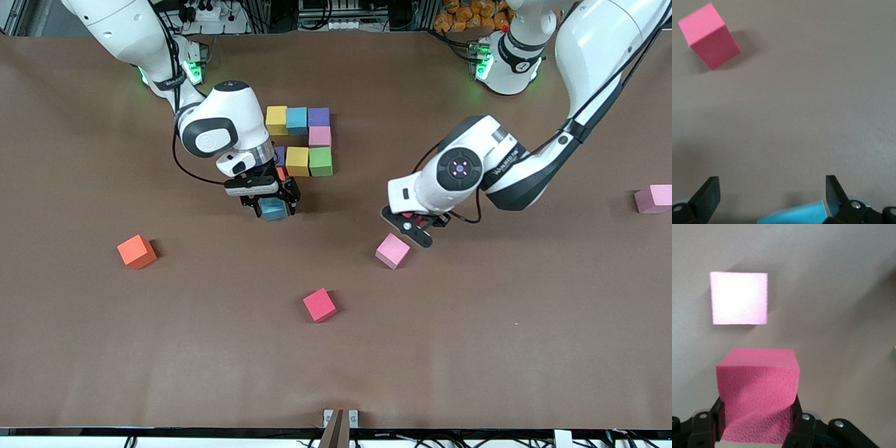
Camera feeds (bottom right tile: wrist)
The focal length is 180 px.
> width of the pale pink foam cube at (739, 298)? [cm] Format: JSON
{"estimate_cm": 6.4}
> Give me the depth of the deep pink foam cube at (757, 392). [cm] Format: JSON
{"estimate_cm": 12.7}
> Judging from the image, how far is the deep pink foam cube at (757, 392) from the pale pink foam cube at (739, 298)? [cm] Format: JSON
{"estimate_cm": 12.1}
